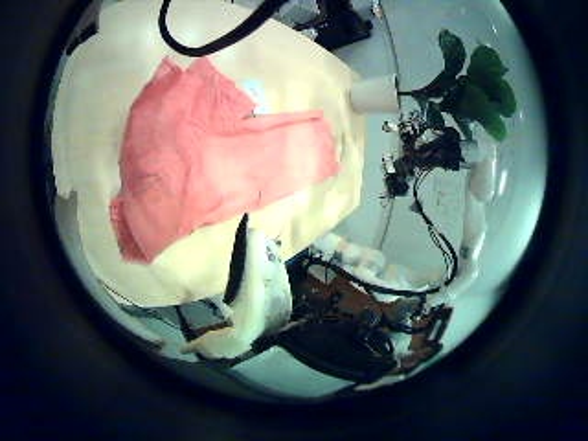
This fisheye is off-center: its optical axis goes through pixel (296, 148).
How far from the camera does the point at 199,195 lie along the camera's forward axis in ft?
0.656

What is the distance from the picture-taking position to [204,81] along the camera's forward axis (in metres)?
0.205

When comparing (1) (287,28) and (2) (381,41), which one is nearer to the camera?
(1) (287,28)

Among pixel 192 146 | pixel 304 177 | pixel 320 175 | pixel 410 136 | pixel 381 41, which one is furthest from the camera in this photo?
pixel 381 41

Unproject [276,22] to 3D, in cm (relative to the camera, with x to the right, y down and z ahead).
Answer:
(-5.6, -35.8, 30.5)

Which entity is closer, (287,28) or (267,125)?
(267,125)

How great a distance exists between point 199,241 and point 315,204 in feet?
1.235

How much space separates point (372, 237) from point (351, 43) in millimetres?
1976

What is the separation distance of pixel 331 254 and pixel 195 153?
24.37 inches

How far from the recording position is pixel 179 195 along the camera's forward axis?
0.164m

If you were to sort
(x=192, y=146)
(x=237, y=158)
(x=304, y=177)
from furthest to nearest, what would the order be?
(x=304, y=177)
(x=237, y=158)
(x=192, y=146)

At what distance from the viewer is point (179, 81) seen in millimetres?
173

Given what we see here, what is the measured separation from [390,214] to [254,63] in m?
1.424

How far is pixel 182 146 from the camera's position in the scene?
18.2 centimetres

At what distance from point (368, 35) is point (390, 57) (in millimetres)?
317

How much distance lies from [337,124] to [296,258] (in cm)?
59.9

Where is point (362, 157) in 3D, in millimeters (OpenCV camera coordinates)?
(382, 47, 750)

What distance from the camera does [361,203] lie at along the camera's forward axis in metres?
1.214

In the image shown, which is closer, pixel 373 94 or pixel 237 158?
pixel 237 158

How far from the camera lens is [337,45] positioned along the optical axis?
1204mm

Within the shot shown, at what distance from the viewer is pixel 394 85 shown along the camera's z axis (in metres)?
0.452

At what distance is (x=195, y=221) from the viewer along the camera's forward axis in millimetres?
186

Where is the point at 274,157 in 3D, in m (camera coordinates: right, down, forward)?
(-0.050, 0.019, 0.322)
